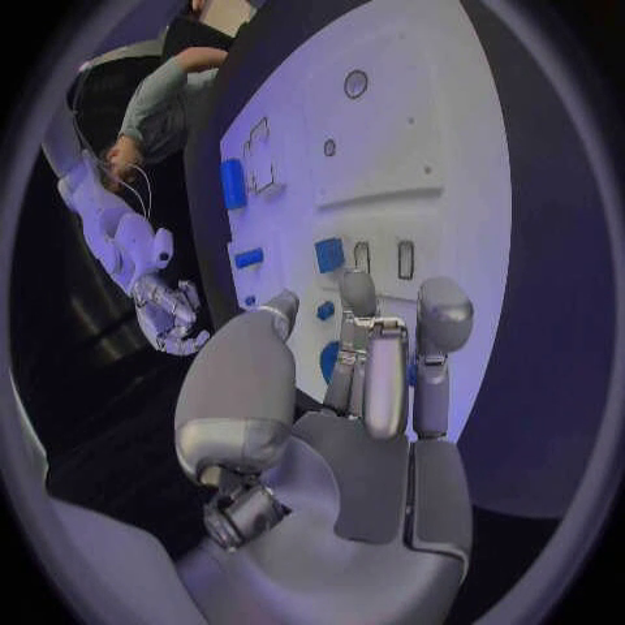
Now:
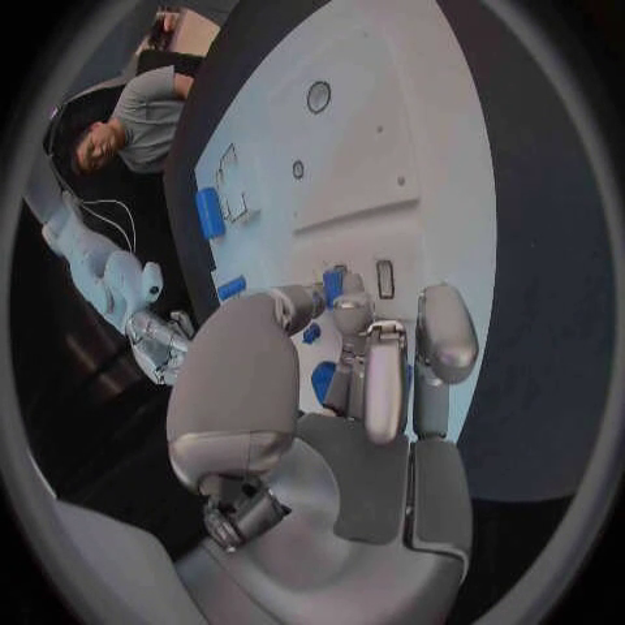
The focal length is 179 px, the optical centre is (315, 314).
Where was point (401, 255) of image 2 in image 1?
[422, 239]
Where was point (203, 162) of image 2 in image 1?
[231, 133]
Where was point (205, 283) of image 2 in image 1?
[218, 254]
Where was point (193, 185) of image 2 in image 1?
[217, 156]
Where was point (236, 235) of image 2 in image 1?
[258, 207]
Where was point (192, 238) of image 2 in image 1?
[209, 210]
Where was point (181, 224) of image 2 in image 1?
[200, 195]
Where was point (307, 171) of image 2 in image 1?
[339, 150]
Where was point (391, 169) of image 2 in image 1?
[419, 159]
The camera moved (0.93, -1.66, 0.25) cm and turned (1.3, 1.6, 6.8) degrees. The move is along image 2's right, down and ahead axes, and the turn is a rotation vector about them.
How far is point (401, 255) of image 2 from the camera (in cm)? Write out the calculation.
Match in image 1: (422, 239)
Lens distortion: too large to triangulate
Estimated depth ≈ 10.9 cm
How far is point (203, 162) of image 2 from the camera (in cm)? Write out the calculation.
Match in image 1: (231, 133)
Lens distortion: too large to triangulate
Estimated depth ≈ 22.1 cm
